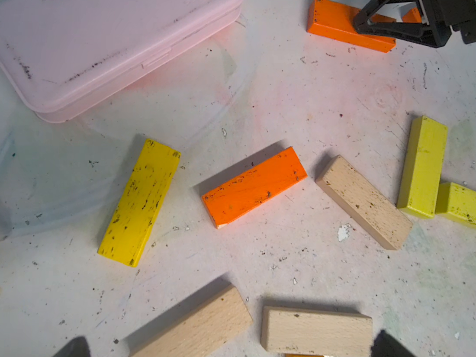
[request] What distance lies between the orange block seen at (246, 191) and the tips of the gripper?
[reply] Around 146 millimetres
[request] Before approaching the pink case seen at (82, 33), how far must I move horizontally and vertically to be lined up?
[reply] Left: 111 millimetres and up: 78 millimetres
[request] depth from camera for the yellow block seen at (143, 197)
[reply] Around 222 millimetres
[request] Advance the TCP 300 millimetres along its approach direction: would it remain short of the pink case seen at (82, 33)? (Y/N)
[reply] N
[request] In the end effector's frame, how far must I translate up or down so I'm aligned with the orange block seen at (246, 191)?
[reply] Down: 31 millimetres
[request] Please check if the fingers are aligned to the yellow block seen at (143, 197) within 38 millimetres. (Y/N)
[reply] N
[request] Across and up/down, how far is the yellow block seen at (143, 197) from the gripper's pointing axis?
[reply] Left: 67 millimetres and down: 27 millimetres
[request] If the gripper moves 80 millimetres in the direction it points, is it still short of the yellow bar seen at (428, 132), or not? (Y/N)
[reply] Y
